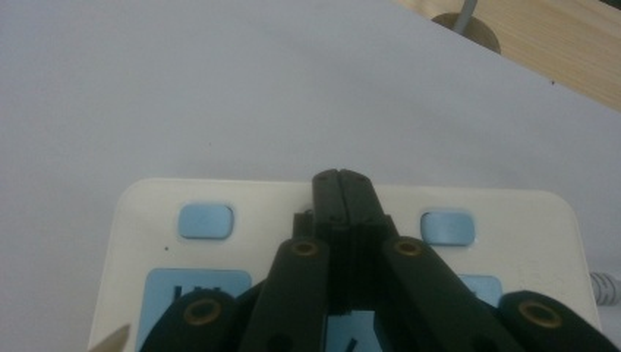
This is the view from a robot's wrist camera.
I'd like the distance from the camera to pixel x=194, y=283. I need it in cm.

10.3 cm

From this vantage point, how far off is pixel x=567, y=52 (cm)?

20.0 cm

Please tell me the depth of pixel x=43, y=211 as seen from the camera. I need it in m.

0.136 m

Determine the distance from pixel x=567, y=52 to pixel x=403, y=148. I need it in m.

0.144 m

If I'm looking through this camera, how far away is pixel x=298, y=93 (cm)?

15.8 cm

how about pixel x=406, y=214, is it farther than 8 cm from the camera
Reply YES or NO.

YES

